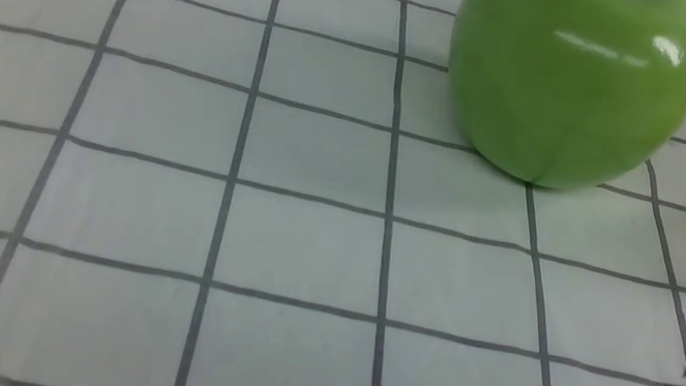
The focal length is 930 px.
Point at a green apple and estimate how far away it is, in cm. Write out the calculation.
Position in the image: (575, 46)
Edge pixels: (461, 2), (680, 122)
Size in pixels = sqrt((680 - 461)^2 + (122 - 2)^2) = 250 px
Physical size ≈ 7.6 cm
Depth = focal length * physical size / size in pixels = 930 * 7.6 / 250 = 28.3 cm
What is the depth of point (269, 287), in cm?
24.8
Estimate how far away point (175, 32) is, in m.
0.307
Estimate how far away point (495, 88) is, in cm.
28.0
